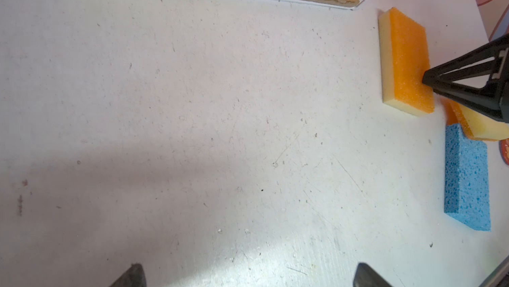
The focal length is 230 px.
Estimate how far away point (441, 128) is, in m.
0.323
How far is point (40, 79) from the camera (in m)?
0.136
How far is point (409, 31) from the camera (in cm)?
29.2
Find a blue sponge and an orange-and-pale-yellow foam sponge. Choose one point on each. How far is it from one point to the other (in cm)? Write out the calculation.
Blue sponge: at (466, 153), depth ≈ 30.9 cm
Orange-and-pale-yellow foam sponge: at (408, 95), depth ≈ 26.9 cm
Offset in the image plane ≈ 12.6 cm
Depth offset = 30.9 − 26.9 = 4.0 cm
Distance = √(offset in the image plane² + depth offset²) = √(12.6² + 4.0²) = 13.2 cm
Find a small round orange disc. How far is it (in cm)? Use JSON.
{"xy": [507, 146], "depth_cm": 39.4}
